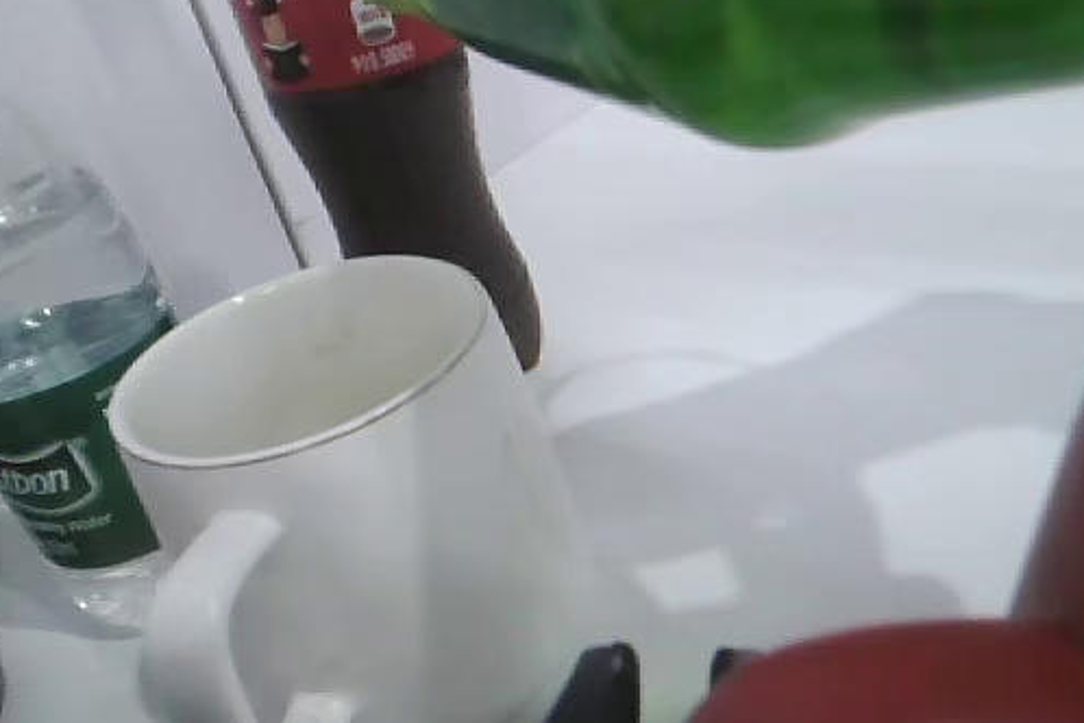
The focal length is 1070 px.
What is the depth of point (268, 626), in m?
0.203
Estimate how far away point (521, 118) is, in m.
0.539
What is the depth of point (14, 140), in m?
0.238
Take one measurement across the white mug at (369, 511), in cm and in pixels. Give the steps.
Actual size ≈ 8.4 cm
Endpoints: (160, 584), (550, 450)
Apparent size = sqrt((550 - 160)^2 + (584 - 450)^2) = 412 px
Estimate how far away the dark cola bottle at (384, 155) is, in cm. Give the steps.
Actual size ≈ 4.8 cm
Endpoints: (315, 182), (474, 122)
Apparent size = sqrt((474 - 315)^2 + (182 - 122)^2) = 170 px
Distance from the camera = focal length * actual size / apparent size = 1070 * 4.8 / 170 = 30.2 cm
